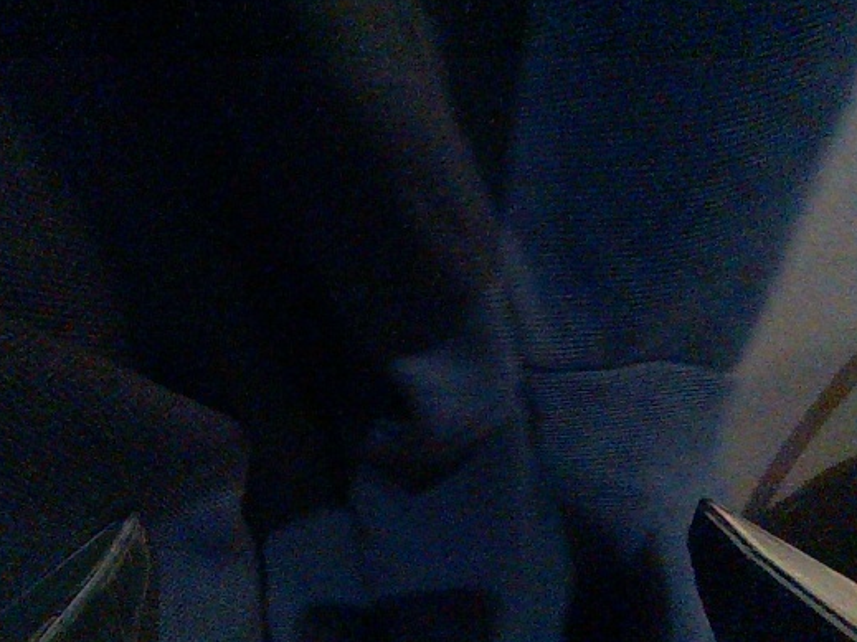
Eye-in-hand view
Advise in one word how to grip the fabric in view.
Gently
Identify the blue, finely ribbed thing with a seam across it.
It is a piece of fabric, probably a garment.
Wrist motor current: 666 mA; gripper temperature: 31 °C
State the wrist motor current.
The wrist motor current is 666 mA.
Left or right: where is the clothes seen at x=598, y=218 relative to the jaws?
Right, no doubt.
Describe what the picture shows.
A dim, grainy close-up shows folds of dark and blue fabric beside a pale surface with a brown stripe, with gripper tips at the lower corners.
